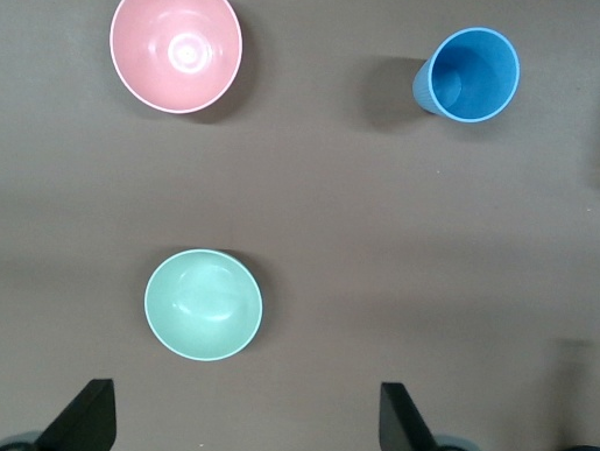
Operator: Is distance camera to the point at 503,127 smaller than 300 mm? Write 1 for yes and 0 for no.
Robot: 0
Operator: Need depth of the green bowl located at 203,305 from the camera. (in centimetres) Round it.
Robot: roughly 56 cm
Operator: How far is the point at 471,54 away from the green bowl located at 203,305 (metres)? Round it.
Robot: roughly 0.41 m
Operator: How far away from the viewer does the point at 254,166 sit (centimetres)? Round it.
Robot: roughly 53 cm
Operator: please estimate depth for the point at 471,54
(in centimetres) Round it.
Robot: roughly 46 cm
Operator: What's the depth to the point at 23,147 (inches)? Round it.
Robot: roughly 20 in
